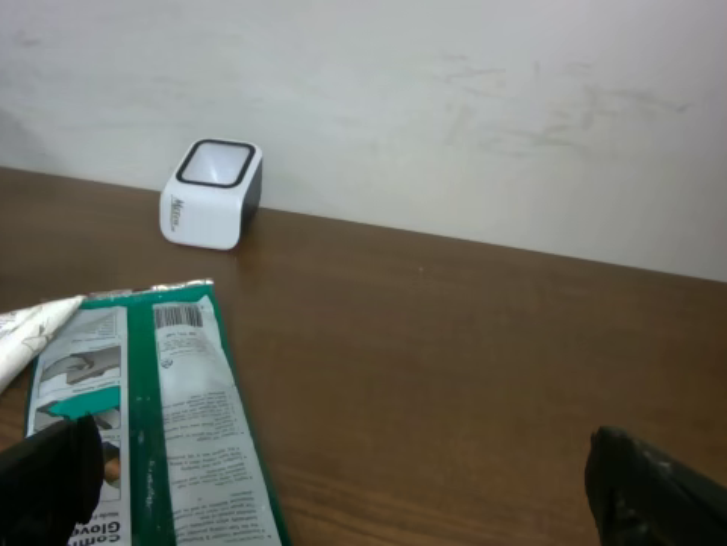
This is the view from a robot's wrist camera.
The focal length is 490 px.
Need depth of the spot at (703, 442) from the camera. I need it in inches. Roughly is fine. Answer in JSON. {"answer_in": 14}
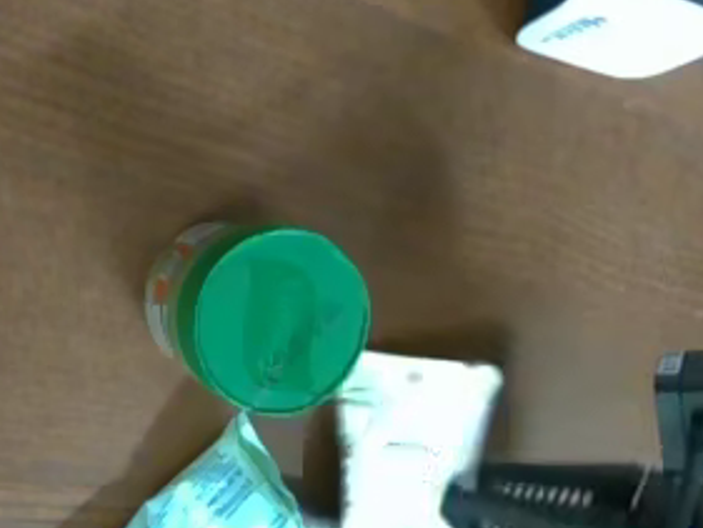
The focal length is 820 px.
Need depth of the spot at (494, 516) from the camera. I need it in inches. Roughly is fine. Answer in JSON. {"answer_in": 14}
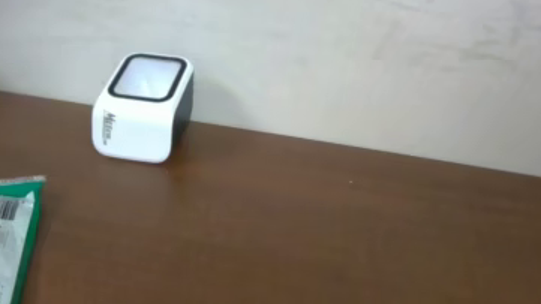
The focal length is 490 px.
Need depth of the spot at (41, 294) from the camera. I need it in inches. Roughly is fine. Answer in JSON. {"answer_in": 13}
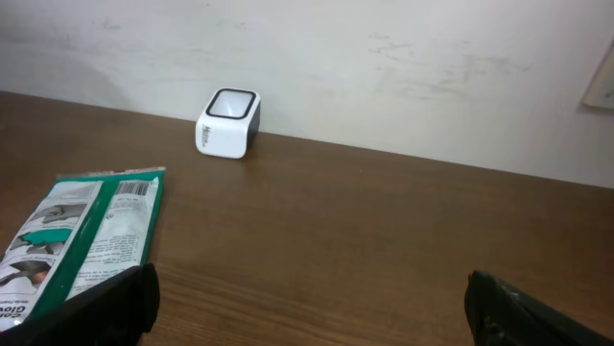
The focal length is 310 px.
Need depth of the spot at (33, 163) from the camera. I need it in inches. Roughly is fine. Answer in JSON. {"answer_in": 19}
